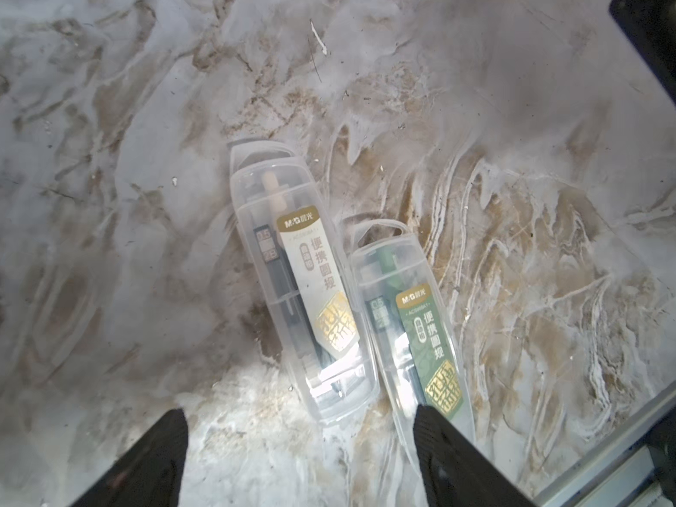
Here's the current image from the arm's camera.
The green label at (x=416, y=301) lies at roughly 15.8 cm from the camera.
Based on the photo, the length of the green label at (x=416, y=301) is estimated at 7.1 cm.
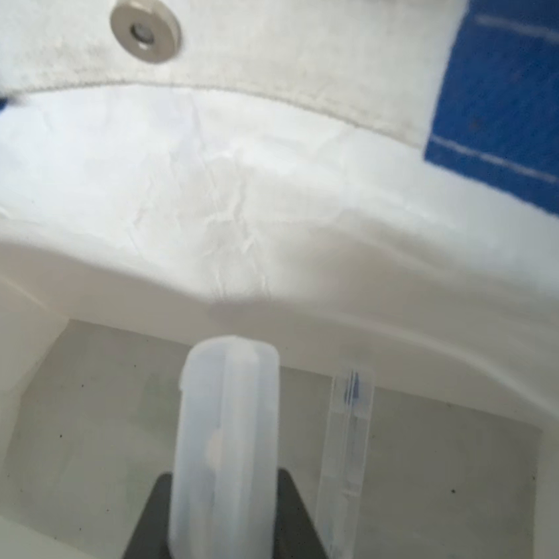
The shiny metal snap lies at roughly 9.0 cm from the camera.
